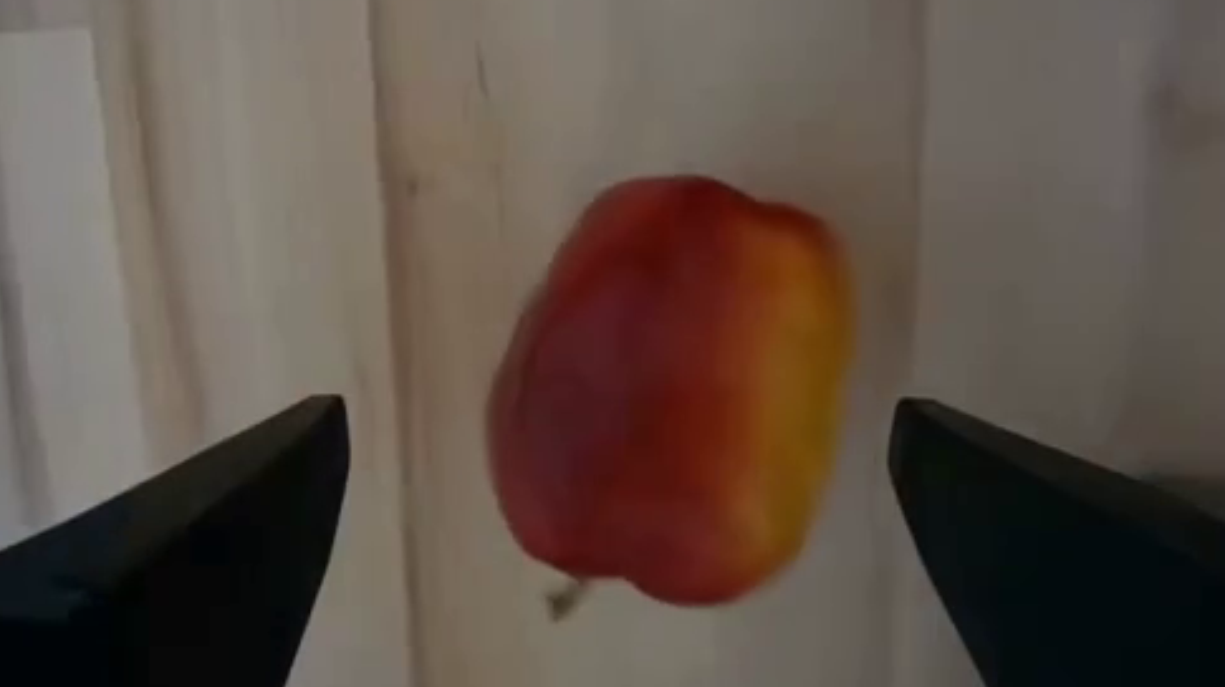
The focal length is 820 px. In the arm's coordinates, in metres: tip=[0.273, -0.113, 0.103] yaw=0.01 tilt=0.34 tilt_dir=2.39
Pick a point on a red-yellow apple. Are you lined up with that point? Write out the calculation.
Red-yellow apple: pixel (678, 395)
Going straight down, the gripper lands at: (677, 368)
Error right in the image ≈ 0.000 m
Error up in the image ≈ -0.005 m
Image right, in the arm's axes = (cos(yaw), sin(yaw)) = (cos(0.01), sin(0.01)) = (1.000, 0.010)
Image up, in the arm's axes = (-sin(yaw), cos(yaw)) = (-0.010, 1.000)
Move = error right × image right + error up × image up = 0.000 × (1.000, 0.010) + (-0.005) × (-0.010, 1.000) = (0.000, -0.005) m
Goal = tip + move = (0.273, -0.113) + (0.000, -0.005) = (0.273, -0.118) m
Distance to move = √(0.000² + (-0.005)²) = 0.005 m
Lined up (within 0.02 m)? 0.005 < 0.02, so yes
